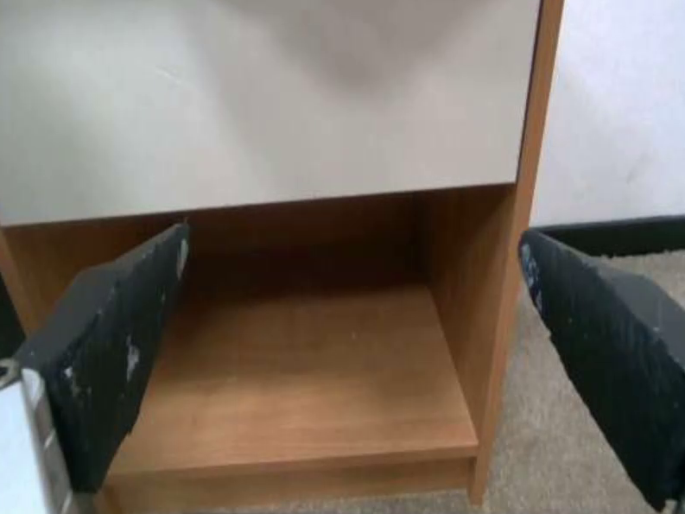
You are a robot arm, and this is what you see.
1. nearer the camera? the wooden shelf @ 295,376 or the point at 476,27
the point at 476,27
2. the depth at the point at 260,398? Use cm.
47.9 cm
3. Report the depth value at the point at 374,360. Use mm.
509 mm
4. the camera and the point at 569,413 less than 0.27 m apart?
no
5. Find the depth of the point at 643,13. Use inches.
21.6 in
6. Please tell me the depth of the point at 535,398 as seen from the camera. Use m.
0.575 m
